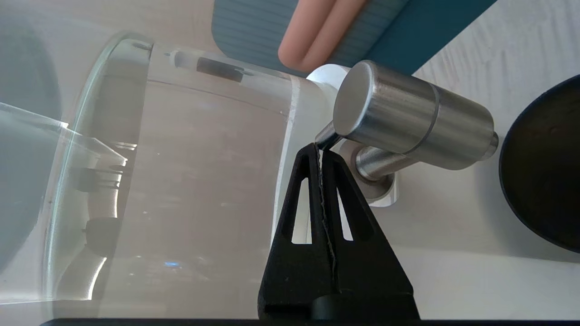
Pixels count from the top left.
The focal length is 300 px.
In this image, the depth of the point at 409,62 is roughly 39.0 inches.
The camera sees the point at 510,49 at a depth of 13.5 inches.
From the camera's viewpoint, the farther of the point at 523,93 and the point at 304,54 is the point at 304,54.
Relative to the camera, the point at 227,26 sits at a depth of 37.3 inches.
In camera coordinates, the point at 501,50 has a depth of 13.9 inches.
